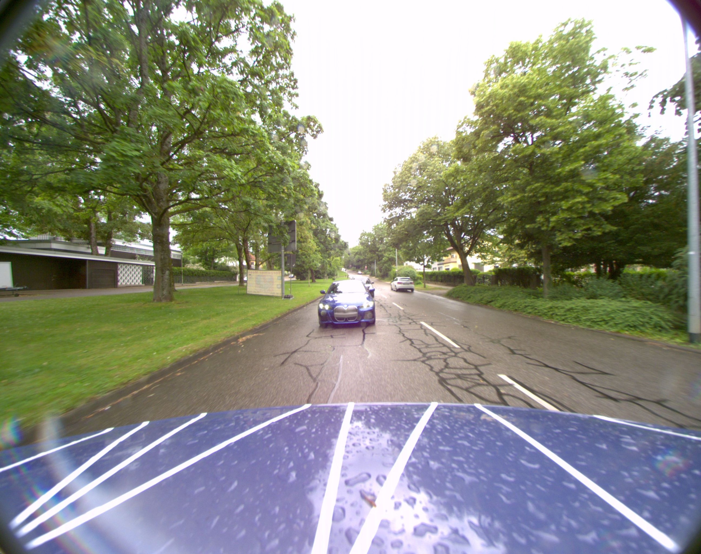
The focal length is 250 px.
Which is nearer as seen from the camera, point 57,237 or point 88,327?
point 88,327

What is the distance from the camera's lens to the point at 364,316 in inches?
301

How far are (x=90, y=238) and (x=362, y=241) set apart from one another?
44.5 meters

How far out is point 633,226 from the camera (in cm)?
1071

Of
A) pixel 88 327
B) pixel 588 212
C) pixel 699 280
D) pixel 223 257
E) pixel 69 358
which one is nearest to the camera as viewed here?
pixel 69 358

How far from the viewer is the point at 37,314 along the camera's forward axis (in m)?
8.49

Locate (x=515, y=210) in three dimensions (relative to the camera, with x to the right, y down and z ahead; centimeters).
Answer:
(676, -286, 1015)

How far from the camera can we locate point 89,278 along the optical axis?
24319mm

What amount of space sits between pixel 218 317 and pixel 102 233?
33.3m

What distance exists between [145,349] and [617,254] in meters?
17.6

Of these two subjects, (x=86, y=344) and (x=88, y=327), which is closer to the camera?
(x=86, y=344)

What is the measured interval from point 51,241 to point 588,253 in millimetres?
46024

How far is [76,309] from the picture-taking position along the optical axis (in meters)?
9.78

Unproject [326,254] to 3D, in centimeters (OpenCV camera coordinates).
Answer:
(-411, -423, 4048)

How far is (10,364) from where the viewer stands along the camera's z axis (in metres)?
4.69

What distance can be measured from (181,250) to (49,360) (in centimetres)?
2078

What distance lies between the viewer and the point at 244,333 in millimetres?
7319

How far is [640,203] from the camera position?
495 inches

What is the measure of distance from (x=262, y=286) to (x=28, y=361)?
1241 cm

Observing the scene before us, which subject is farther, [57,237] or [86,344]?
[57,237]

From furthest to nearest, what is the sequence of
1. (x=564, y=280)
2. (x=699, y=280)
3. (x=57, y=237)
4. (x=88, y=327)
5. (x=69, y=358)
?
(x=57, y=237) > (x=564, y=280) > (x=88, y=327) > (x=699, y=280) > (x=69, y=358)

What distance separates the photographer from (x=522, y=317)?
999 cm

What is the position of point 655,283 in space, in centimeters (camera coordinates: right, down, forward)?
(1003, 12, 815)
